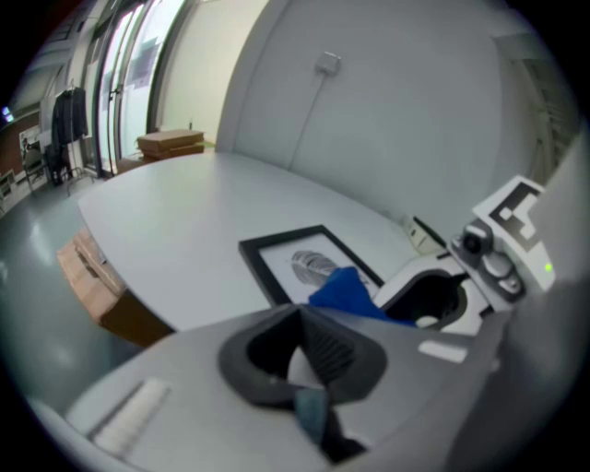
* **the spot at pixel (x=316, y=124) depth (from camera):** 48 cm
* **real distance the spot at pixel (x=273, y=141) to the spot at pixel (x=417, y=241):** 69 cm
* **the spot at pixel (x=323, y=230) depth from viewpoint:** 23 cm
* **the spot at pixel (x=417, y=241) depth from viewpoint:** 40 cm
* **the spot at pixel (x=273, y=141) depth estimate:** 54 cm
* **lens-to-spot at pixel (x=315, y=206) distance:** 34 cm
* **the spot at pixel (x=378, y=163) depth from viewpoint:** 52 cm
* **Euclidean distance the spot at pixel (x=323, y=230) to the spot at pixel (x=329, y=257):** 6 cm
